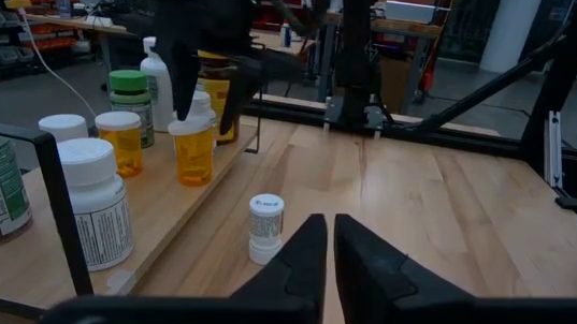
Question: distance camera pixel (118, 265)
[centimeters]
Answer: About 28.3 cm.

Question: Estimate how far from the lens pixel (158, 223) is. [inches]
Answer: About 13.3 in.

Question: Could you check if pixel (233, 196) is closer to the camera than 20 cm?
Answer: No.

